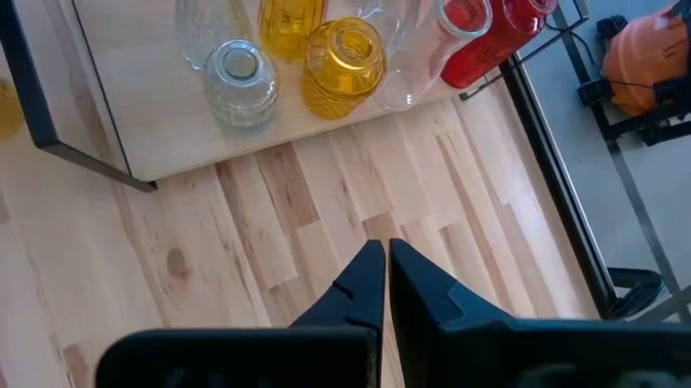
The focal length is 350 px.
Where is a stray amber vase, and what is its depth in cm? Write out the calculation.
Pixel: (347, 57)
Edges: (305, 68), (385, 68)
Size in the image = 385 - 305 = 80 px
Actual size ≈ 6.9 cm
Depth = focal length · actual size / size in the image = 350 · 6.9 / 80 = 30.2 cm
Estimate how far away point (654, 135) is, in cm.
169.1
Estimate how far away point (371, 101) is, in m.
0.375
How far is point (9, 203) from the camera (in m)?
0.321
